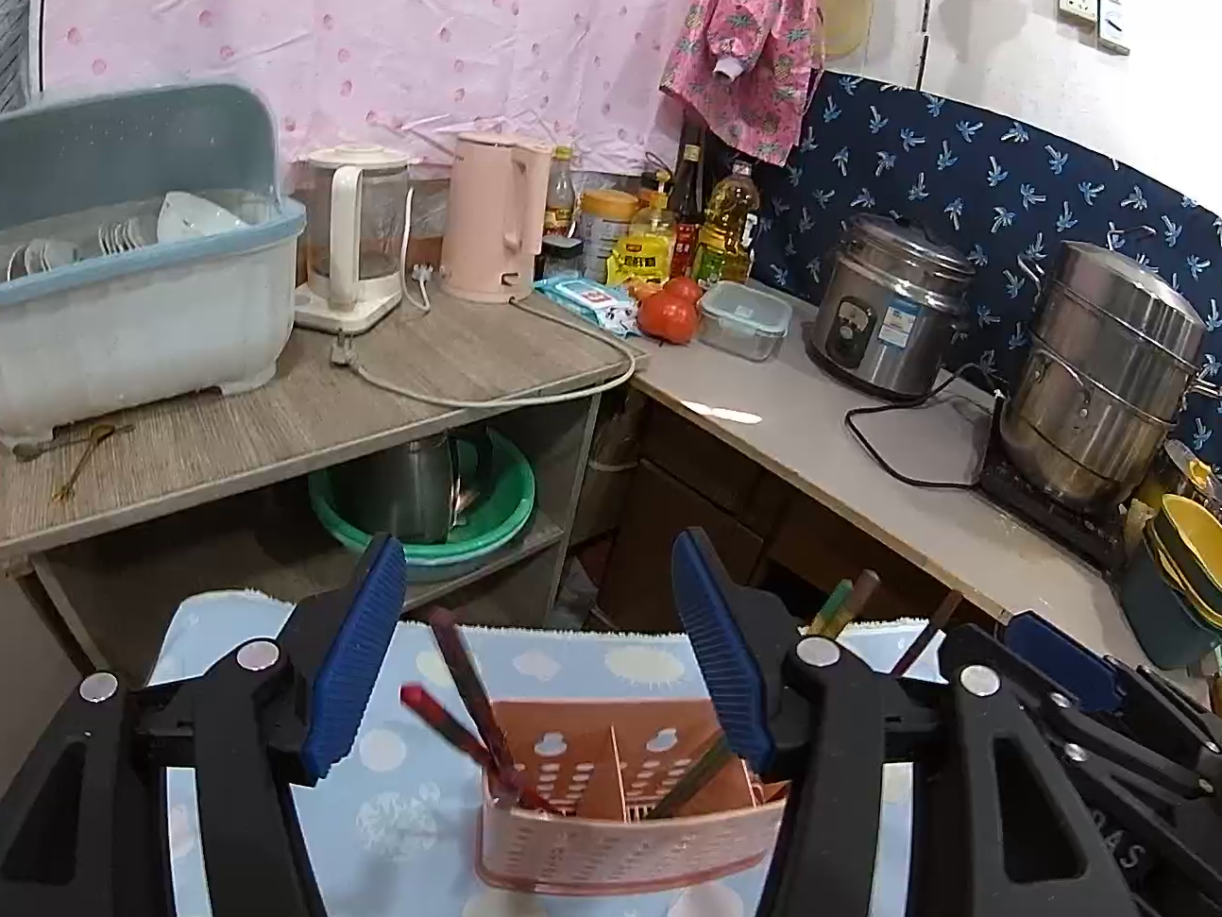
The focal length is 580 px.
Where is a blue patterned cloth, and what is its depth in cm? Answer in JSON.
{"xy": [983, 181], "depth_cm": 78.4}
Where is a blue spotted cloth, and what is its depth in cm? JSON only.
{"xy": [390, 824], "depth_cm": 27.5}
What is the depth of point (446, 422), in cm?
59.5
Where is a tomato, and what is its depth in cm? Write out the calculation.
Position in the image: (668, 317)
Edge pixels: (639, 306), (698, 326)
Size in the image = √((698 - 639)² + (326 - 306)²) = 62 px
True size ≈ 9.8 cm
Distance = focal length × true size / size in the image = 580 × 9.8 / 62 = 91.7 cm
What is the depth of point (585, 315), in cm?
87.9
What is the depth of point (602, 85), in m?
1.037
